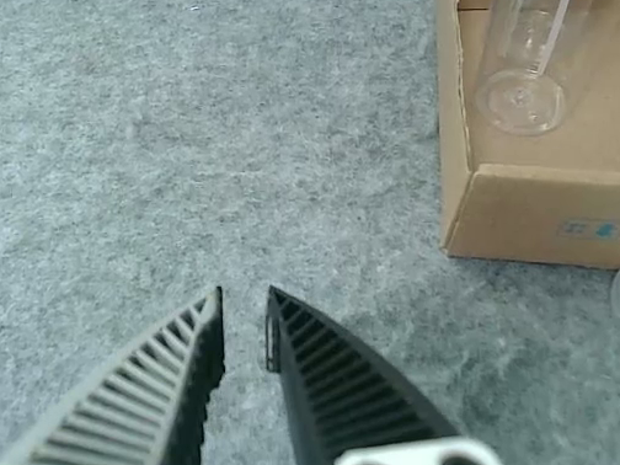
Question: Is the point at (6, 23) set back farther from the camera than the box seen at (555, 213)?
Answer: Yep

